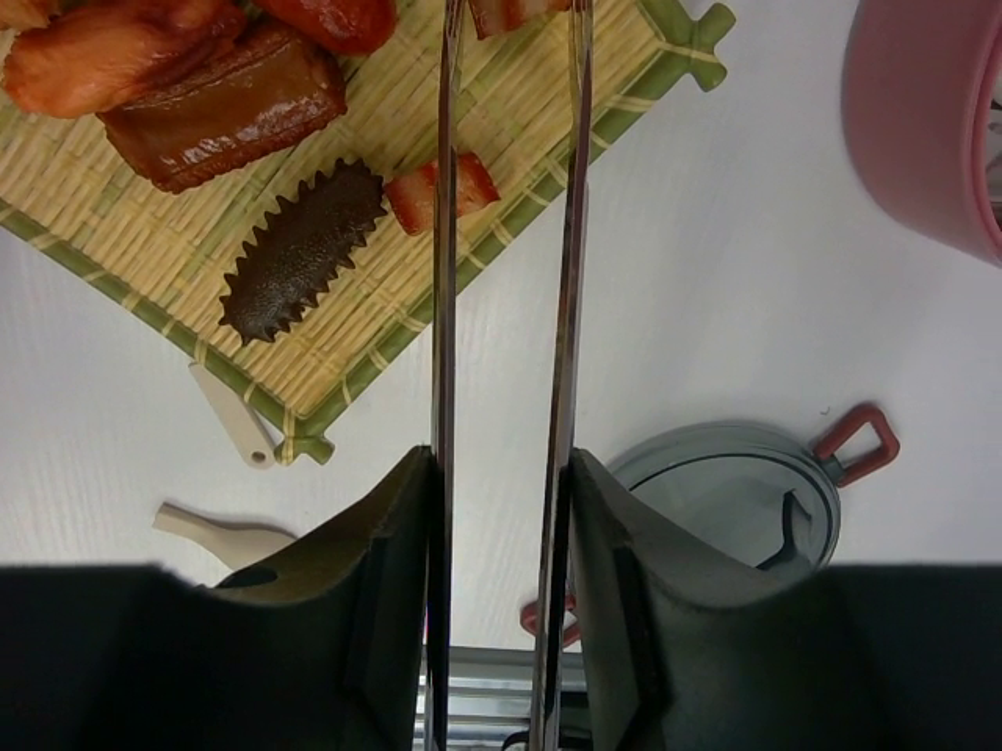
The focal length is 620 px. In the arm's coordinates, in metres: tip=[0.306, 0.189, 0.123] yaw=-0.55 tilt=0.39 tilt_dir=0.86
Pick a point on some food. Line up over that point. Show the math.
Food: at (248, 105)
Going straight down, the gripper lands at: (484, 299)
Gap right in the image ≈ -0.072 m
Gap up in the image ≈ 0.075 m
Image right, in the arm's axes = (cos(yaw), sin(yaw)) = (cos(-0.55), sin(-0.55)) = (0.853, -0.523)
Image up, in the arm's axes = (-sin(yaw), cos(yaw)) = (0.523, 0.853)
Move = gap right × image right + gap up × image up = -0.072 × (0.853, -0.523) + 0.075 × (0.523, 0.853) = (-0.022, 0.102) m
Goal = tip + move = (0.306, 0.189) + (-0.022, 0.102) = (0.284, 0.291) m
Length of the move = √((-0.022)² + 0.102²) = 0.104 m
Already lined up (within 0.02 m)? 0.104 ≥ 0.02, so no
